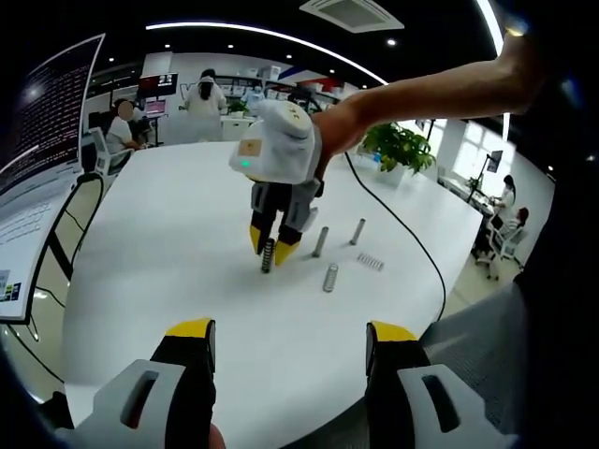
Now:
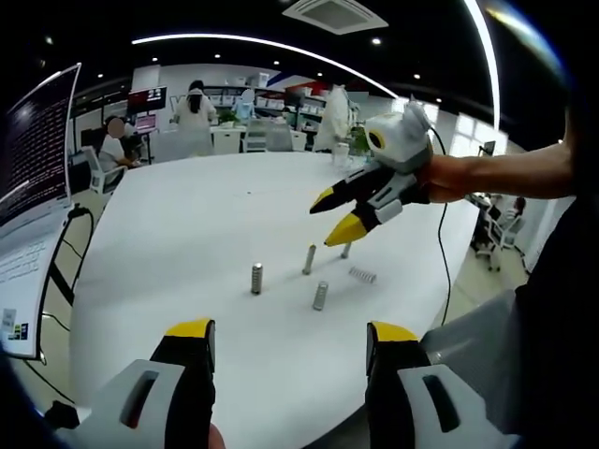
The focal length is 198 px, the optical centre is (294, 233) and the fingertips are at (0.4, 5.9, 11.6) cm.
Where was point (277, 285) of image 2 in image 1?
[286, 266]
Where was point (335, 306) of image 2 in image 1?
[343, 290]
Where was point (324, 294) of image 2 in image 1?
[334, 276]
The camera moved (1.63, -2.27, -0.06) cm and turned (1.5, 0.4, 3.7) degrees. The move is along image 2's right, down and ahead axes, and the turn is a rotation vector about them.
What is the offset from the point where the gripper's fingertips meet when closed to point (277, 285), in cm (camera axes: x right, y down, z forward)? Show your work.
In image 1: (286, 266)
Lens distortion: too large to triangulate
Depth by eye ≈ 31.5 cm
Right of the camera ≈ -2.8 cm
Down from the camera ≈ 8.6 cm
Offset = (right, down, depth) - fingertips = (-2.8, 8.6, 31.5) - (0.4, 5.9, 11.6) = (-3.2, 2.7, 19.9) cm
Between the fingers? no
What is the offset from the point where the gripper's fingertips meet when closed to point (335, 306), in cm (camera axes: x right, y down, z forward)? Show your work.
In image 1: (343, 290)
Lens distortion: too large to triangulate
Depth by eye ≈ 29.3 cm
Right of the camera ≈ 6.4 cm
Down from the camera ≈ 11.5 cm
Offset = (right, down, depth) - fingertips = (6.4, 11.5, 29.3) - (0.4, 5.9, 11.6) = (6.0, 5.6, 17.7) cm
Between the fingers? no
